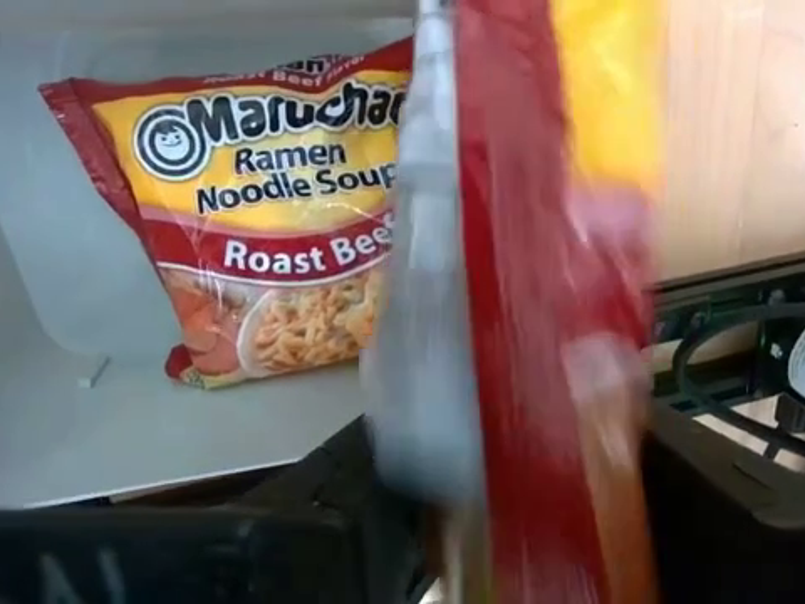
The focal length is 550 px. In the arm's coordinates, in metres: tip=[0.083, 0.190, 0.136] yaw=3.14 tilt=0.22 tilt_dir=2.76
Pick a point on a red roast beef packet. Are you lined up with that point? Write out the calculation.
Red roast beef packet: pixel (287, 200)
Where the gripper would land: (414, 213)
Offset right in the image: about -0.047 m
Offset up in the image: about 0.018 m
Image right, in the arm's axes = (cos(yaw), sin(yaw)) = (cos(3.14), sin(3.14)) = (-1.000, 0.002)
Image up, in the arm's axes = (-sin(yaw), cos(yaw)) = (-0.002, -1.000)
Move = offset right * image right + offset up * image up = -0.047 * (-1.000, 0.002) + 0.018 * (-0.002, -1.000) = (0.047, -0.018) m
Goal = tip + move = (0.083, 0.190) + (0.047, -0.018) = (0.130, 0.172) m
Distance to move = sqrt(0.047^2 + (-0.018)^2) = 0.050 m
Lined up (within 0.02 m)? 0.050 >= 0.02, so no
